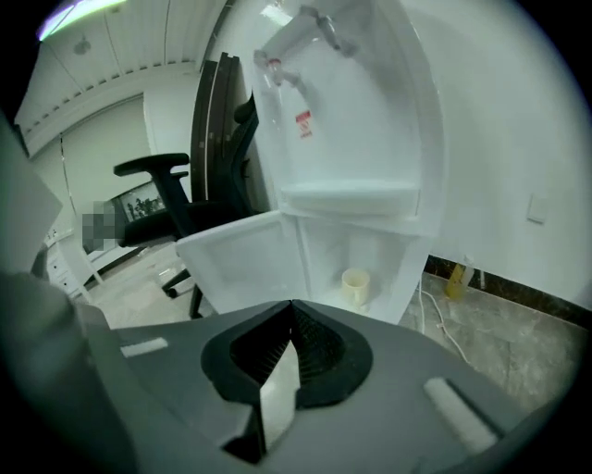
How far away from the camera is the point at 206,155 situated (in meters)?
0.854

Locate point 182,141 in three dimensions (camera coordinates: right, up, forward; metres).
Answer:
(-1.631, 1.368, 1.496)

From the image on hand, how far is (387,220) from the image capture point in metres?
0.155

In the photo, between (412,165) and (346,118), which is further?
(346,118)

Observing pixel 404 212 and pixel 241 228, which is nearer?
pixel 404 212

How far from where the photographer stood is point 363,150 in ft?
0.531

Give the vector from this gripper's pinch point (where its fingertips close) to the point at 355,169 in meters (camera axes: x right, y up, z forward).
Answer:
(0.097, 0.147, 0.078)

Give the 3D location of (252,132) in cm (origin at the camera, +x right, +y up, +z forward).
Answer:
(-17.0, 42.3, 49.5)

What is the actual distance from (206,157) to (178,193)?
0.738 meters

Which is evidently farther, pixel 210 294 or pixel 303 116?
pixel 210 294

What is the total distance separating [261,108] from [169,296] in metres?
1.242

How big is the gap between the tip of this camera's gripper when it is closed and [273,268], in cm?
28.5

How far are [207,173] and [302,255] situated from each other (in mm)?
981

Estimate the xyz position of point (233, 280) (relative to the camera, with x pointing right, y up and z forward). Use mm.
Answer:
(-164, -124, 353)

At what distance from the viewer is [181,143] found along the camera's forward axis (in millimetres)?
1504

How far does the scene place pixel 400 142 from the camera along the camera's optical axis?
0.121m

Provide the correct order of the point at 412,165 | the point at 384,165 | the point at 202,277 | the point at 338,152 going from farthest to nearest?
the point at 202,277 → the point at 338,152 → the point at 384,165 → the point at 412,165

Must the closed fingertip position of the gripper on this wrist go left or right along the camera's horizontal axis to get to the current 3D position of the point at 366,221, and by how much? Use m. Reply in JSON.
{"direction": "right", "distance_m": 0.105}

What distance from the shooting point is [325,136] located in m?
0.192

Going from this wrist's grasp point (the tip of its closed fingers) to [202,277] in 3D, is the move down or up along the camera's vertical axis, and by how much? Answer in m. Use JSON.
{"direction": "down", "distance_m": 0.059}

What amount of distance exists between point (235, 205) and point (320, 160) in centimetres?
40.9

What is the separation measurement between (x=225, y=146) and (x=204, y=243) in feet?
3.272

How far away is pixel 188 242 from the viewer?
282 mm

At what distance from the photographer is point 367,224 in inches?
6.89

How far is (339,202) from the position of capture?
0.186 meters

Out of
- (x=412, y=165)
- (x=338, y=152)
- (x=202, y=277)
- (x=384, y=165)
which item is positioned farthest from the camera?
(x=202, y=277)

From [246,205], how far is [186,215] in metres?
0.227
